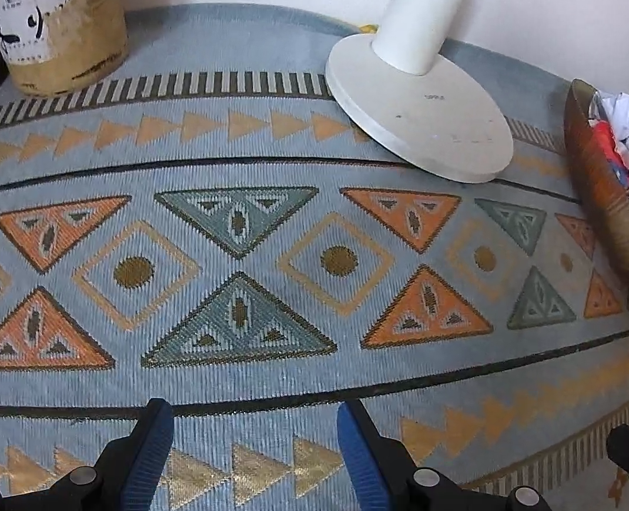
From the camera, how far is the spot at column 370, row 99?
21.5 cm.
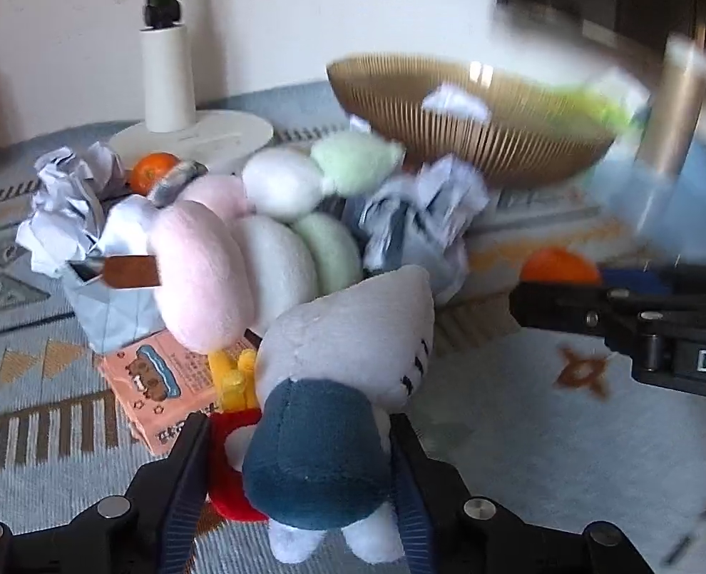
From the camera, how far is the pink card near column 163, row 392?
13.7 cm.
